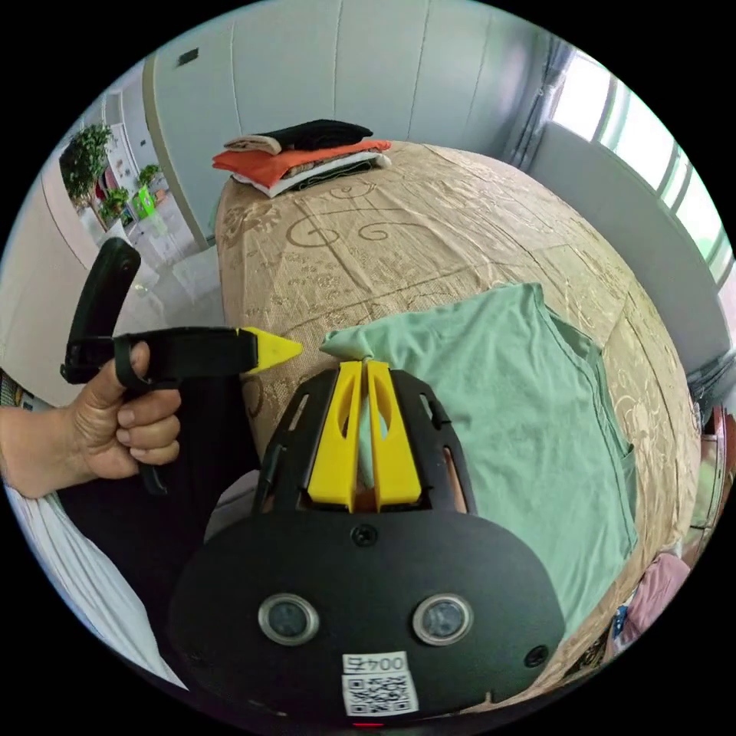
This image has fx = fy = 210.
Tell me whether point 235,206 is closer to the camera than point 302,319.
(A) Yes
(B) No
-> (B) No
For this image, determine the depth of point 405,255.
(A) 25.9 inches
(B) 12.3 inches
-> (B) 12.3 inches
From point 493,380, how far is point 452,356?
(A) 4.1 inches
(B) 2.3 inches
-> (B) 2.3 inches
